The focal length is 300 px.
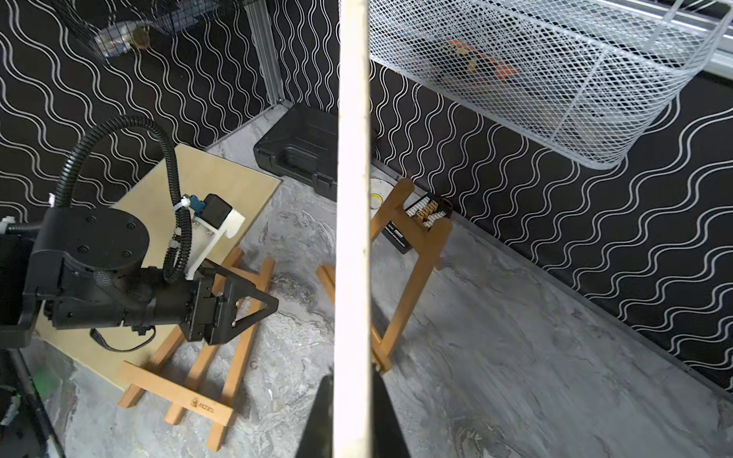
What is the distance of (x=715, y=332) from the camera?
0.485 metres

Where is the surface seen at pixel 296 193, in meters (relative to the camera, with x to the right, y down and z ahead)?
(-0.161, -0.077, 0.683)

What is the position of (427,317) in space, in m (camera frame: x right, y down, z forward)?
(0.106, 0.146, 0.548)

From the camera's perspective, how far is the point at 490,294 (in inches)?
22.76

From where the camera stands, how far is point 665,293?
1.639 feet

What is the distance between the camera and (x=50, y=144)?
549mm

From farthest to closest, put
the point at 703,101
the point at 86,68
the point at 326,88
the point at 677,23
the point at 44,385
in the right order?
the point at 326,88 → the point at 86,68 → the point at 44,385 → the point at 703,101 → the point at 677,23

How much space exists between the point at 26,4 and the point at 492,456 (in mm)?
940

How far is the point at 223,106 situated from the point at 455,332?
2.449 feet

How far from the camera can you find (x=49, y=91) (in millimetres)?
510

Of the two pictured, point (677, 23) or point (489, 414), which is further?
point (489, 414)

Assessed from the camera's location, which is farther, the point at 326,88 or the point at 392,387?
the point at 326,88

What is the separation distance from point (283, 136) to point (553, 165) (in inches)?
21.15

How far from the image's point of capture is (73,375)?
0.470 m

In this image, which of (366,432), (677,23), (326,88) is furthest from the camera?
(326,88)

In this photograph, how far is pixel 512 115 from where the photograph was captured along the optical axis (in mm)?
360

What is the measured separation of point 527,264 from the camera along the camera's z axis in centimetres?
61.5

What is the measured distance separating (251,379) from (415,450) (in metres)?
0.266

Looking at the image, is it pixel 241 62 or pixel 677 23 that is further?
pixel 241 62

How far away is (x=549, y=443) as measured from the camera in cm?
45.9

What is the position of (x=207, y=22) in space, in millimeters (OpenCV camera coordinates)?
(-352, -425, 650)

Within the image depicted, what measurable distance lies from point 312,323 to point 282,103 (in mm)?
616

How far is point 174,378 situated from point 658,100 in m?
0.679
